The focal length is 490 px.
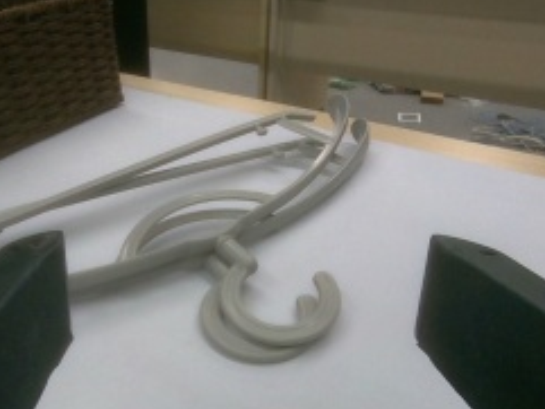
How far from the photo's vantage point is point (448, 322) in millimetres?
98

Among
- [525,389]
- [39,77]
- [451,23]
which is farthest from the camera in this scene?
[451,23]

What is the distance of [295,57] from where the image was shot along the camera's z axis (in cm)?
177.8

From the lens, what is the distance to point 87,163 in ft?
1.398

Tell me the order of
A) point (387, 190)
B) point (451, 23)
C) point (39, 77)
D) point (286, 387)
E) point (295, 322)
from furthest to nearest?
point (451, 23), point (39, 77), point (387, 190), point (295, 322), point (286, 387)

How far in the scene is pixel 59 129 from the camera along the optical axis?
48.1cm

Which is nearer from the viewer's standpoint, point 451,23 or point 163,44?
point 451,23

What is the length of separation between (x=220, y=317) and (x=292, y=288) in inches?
2.02

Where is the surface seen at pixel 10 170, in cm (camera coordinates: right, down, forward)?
(-23.3, -3.1, 41.1)

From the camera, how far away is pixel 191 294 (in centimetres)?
28.4

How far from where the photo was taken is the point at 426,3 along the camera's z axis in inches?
60.39

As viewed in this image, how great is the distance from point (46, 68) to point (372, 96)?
7.037 ft

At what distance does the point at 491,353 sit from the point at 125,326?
0.696 feet

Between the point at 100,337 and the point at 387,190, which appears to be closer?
the point at 100,337

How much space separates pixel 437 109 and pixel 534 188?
6.905 feet

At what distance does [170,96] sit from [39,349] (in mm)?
538

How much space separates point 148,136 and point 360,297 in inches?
11.08

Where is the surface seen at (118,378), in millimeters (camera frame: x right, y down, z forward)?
(-75, 86, 229)

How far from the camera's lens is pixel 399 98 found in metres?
2.438

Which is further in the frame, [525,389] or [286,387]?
[286,387]

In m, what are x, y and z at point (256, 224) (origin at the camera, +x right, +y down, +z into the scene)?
(-0.012, 0.014, 0.335)

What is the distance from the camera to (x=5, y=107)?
16.51 inches

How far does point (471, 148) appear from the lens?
21.03 inches
